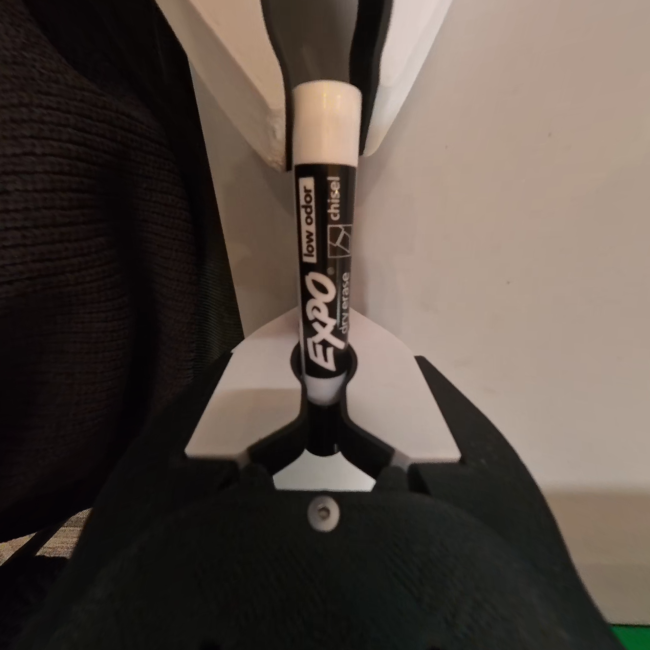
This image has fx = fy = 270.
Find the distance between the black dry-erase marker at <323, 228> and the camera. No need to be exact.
7 centimeters from the camera.
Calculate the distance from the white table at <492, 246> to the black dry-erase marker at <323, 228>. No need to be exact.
Around 10 centimeters.
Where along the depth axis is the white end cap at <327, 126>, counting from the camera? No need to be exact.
6 centimeters from the camera.
